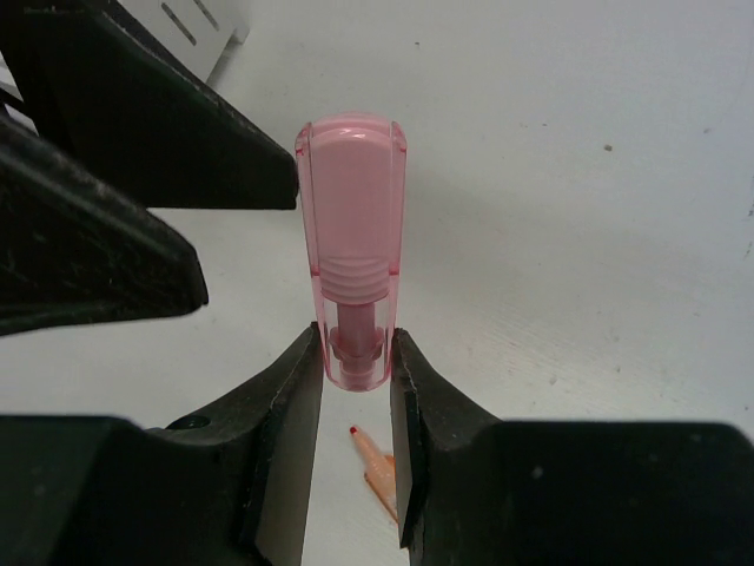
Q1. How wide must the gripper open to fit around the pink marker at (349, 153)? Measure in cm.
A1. About 2.5 cm.

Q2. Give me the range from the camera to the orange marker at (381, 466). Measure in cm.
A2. That's 35.2 cm.

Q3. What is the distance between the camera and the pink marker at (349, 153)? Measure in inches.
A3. Maybe 4.3 in.

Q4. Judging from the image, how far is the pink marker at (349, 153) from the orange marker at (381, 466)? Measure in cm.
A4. It comes to 29.6 cm.

